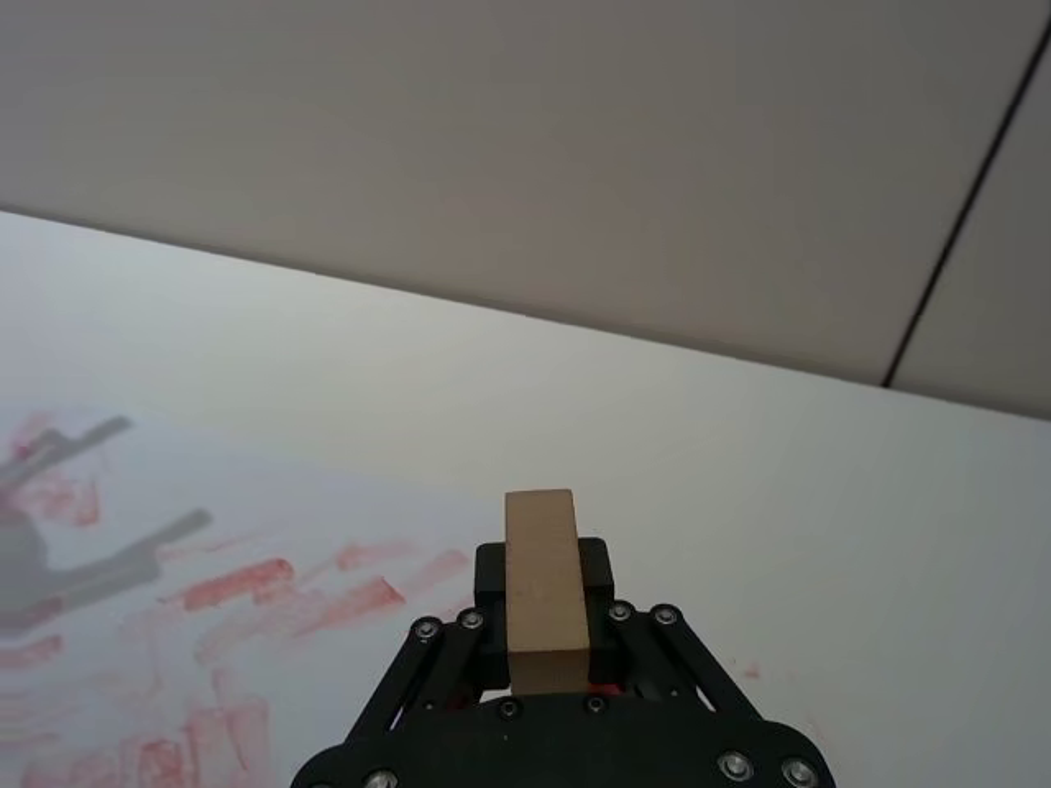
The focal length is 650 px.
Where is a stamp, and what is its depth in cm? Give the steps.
Location: (542, 552)
Endpoints: (507, 592), (582, 589)
Span in pixels = √((582 − 507)² + (592 − 589)²) = 75 px
Real span ≈ 1.7 cm
Distance = focal length × real span ÷ span in pixels = 650 × 1.7 ÷ 75 = 14.7 cm
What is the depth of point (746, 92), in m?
0.32
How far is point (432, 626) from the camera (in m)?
0.14
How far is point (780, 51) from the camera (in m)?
0.30
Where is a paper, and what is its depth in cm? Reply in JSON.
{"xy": [248, 526], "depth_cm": 29.4}
